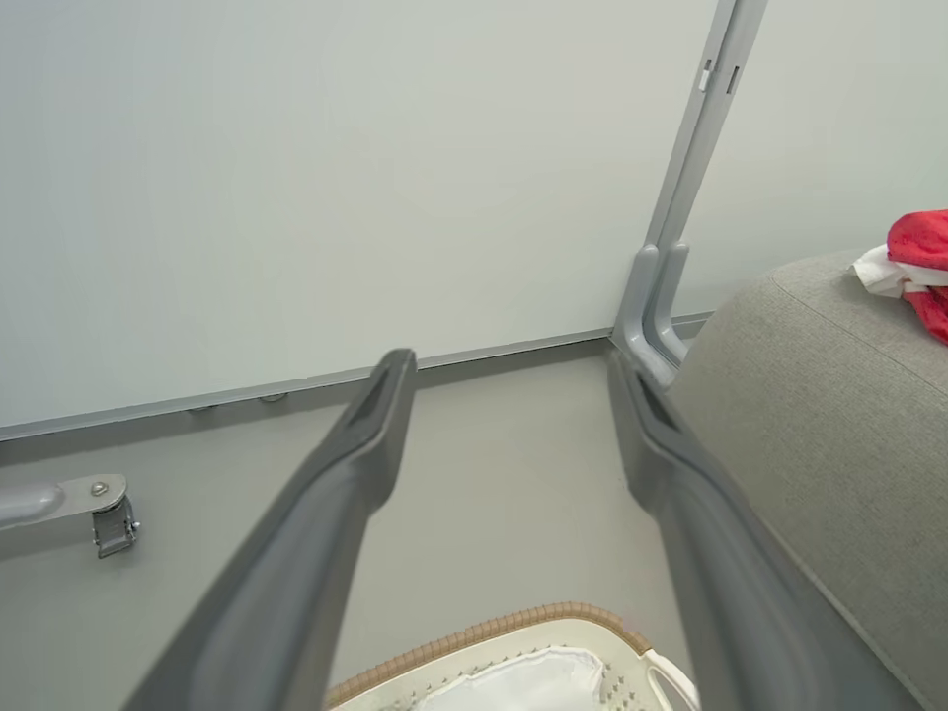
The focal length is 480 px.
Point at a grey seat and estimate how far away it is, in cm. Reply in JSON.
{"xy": [928, 465], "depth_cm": 37.4}
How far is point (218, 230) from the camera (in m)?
0.502
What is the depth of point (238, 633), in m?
0.053
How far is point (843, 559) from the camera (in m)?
0.437
